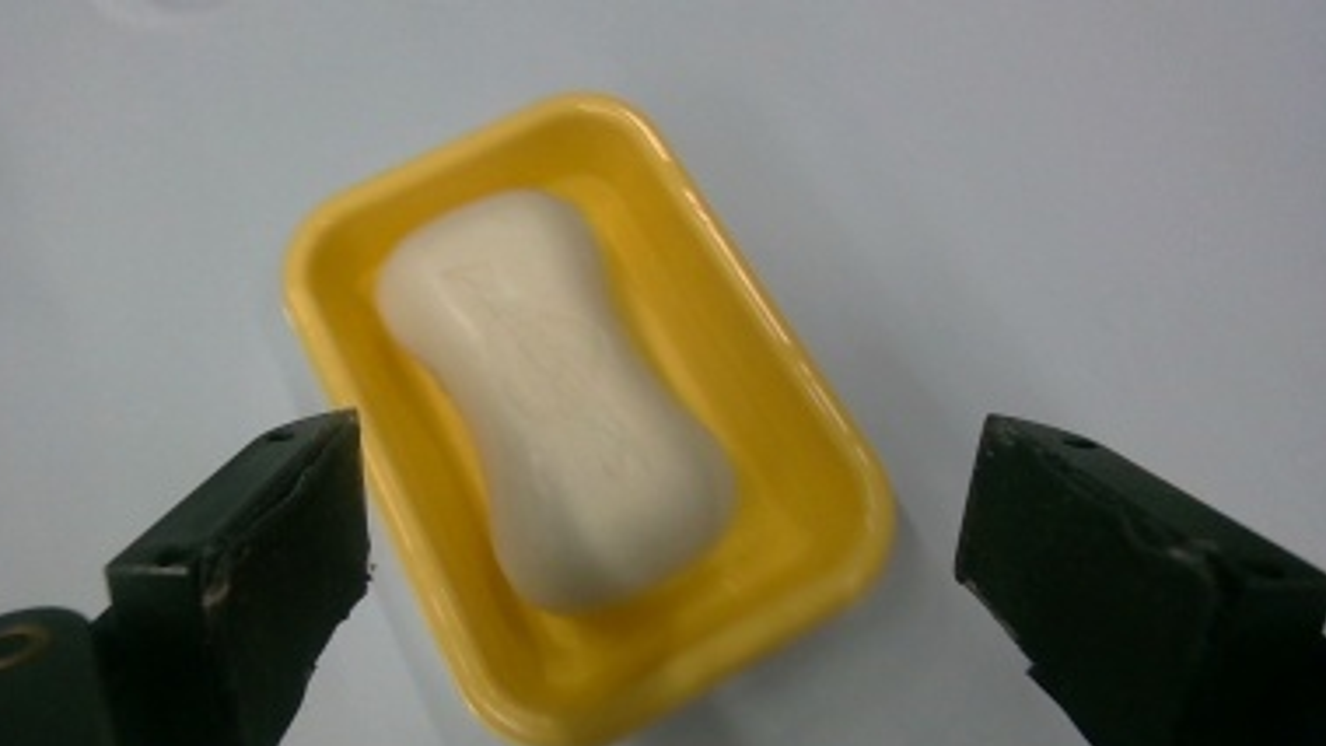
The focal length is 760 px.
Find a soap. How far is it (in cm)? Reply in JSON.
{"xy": [610, 485], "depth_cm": 14.6}
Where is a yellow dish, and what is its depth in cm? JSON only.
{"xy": [568, 677], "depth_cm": 15.1}
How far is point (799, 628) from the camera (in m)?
0.145
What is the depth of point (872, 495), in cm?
15.0
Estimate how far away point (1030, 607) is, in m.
0.082
